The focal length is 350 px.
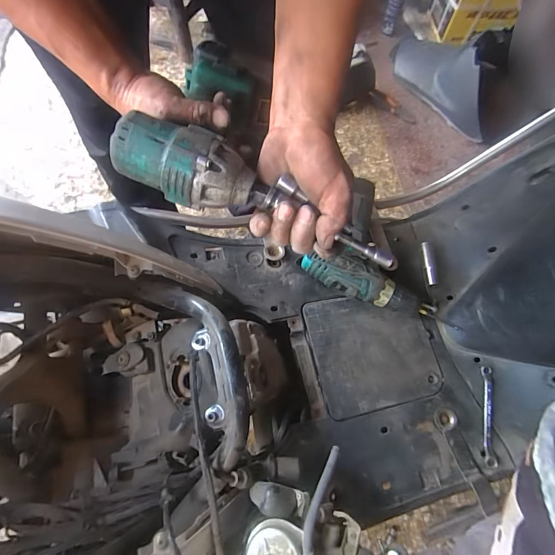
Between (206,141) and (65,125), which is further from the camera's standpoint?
(65,125)

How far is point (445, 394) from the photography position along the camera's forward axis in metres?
0.535

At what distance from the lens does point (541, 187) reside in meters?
0.526

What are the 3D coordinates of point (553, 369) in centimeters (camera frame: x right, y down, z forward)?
(39.8, 13.3, 50.9)

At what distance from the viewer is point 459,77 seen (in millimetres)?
1032

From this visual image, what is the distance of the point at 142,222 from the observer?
1.626 ft

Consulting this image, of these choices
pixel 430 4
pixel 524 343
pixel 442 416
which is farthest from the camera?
pixel 430 4

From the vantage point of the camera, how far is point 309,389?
50.2 centimetres

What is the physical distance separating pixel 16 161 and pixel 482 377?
50.41 inches

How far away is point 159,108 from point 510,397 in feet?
2.007

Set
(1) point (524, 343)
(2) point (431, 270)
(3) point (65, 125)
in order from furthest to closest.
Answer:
(3) point (65, 125), (2) point (431, 270), (1) point (524, 343)

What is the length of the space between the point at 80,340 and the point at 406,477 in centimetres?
48.1

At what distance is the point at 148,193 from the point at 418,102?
0.898m

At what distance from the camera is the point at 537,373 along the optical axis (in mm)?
522

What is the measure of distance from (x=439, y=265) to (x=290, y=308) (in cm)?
27.8

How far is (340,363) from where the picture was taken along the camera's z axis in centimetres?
51.8

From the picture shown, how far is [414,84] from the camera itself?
112.5 cm

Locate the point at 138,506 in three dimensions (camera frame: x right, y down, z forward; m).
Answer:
(-0.143, 0.236, 0.365)

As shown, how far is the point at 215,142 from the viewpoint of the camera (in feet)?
1.002

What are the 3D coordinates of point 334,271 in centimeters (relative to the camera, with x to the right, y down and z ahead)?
(8.4, -0.9, 52.2)

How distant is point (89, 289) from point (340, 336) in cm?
34.7

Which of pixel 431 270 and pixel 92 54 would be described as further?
pixel 431 270

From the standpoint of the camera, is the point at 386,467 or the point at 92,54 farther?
the point at 386,467
